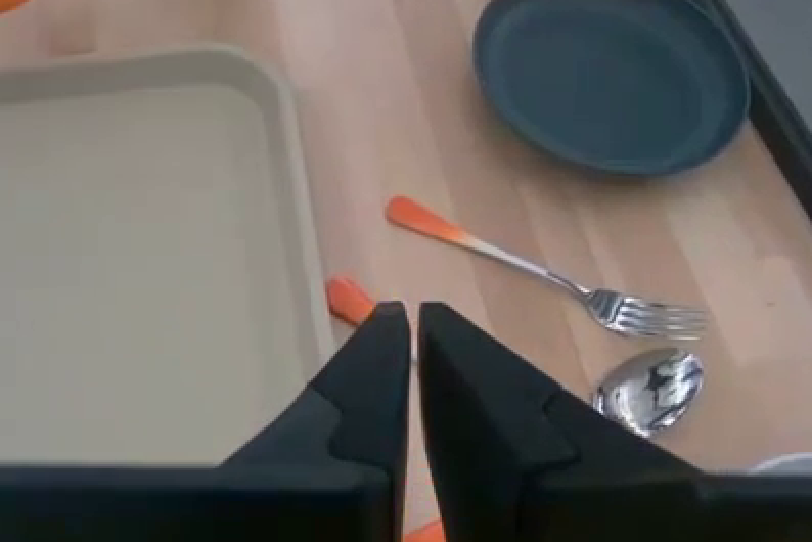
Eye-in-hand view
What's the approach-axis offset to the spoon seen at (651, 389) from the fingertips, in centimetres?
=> 22.0 cm
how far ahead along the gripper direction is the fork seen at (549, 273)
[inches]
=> 11.4 in
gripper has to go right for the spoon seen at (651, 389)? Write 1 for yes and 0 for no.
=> 1
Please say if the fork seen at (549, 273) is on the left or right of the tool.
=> right
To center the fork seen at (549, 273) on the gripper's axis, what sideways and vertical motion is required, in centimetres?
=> right: 11.9 cm, down: 11.8 cm
